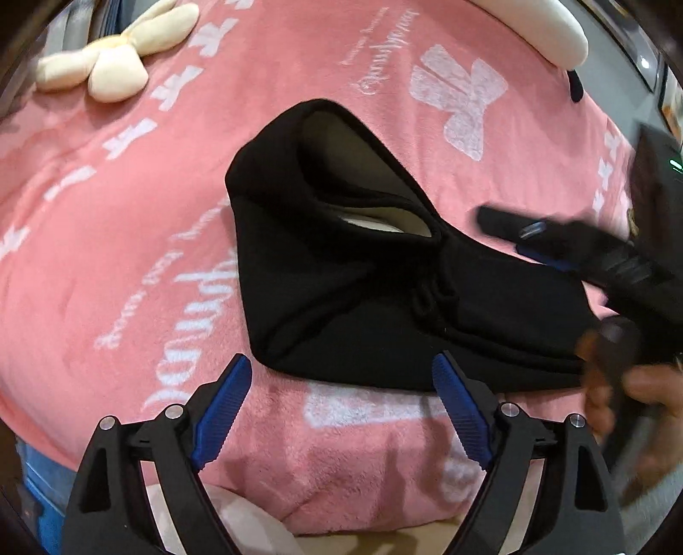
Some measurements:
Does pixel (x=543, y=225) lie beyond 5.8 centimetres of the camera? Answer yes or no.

yes

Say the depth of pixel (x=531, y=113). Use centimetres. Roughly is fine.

approximately 44 centimetres

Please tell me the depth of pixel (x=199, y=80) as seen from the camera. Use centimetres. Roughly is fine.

approximately 34 centimetres

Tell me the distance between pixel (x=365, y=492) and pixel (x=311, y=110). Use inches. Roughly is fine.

approximately 9 inches

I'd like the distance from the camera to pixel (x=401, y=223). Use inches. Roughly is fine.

approximately 8 inches

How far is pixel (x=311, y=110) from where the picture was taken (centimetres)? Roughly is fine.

approximately 13 centimetres

